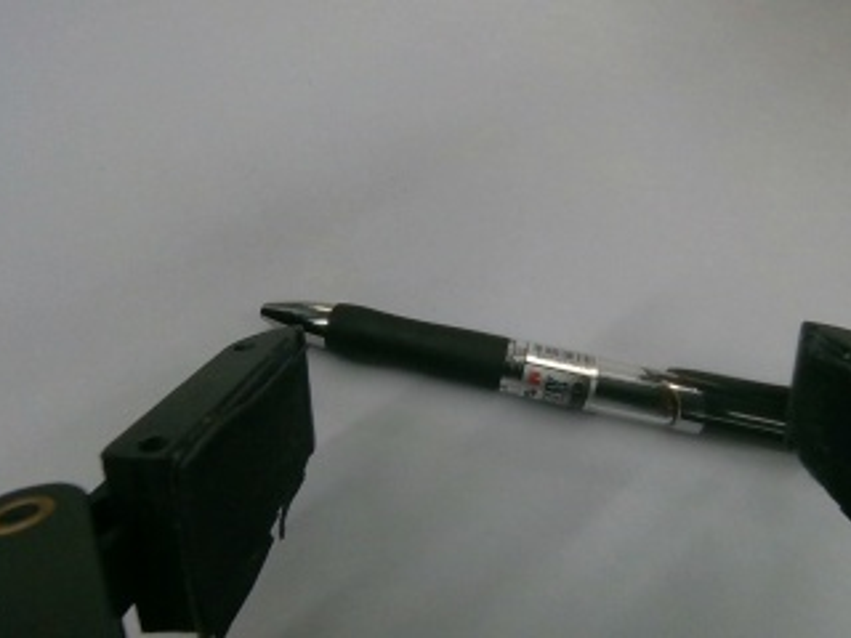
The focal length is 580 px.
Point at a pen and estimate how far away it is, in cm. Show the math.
Position in the image: (674, 397)
Edge pixels: (519, 394), (529, 341)
Apparent span = sqrt((529 - 519)^2 + (394 - 341)^2) = 54 px
Physical span: about 1.1 cm
Depth = focal length * physical span / apparent span = 580 * 1.1 / 54 = 11.8 cm
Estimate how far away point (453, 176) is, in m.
0.154
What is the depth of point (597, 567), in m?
0.111
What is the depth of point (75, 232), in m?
0.137
